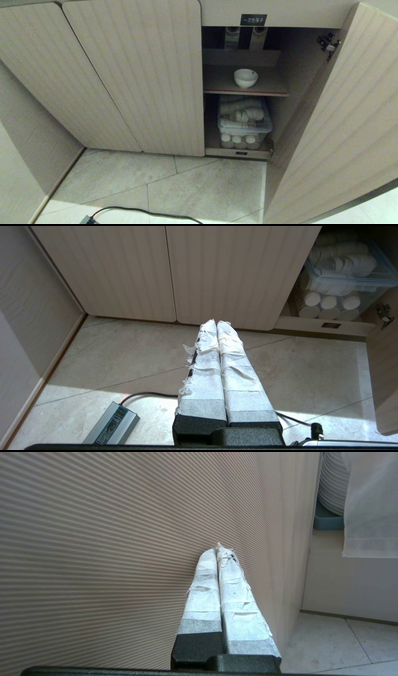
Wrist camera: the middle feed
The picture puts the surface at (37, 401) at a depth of 76.1 cm.
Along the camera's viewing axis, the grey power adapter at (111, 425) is 66.5 cm out.
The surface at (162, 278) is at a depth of 73.0 cm.
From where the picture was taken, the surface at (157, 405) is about 75.5 cm away.
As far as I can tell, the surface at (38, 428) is 70.4 cm from the camera.
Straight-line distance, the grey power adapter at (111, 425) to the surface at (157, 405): 16.5 cm.
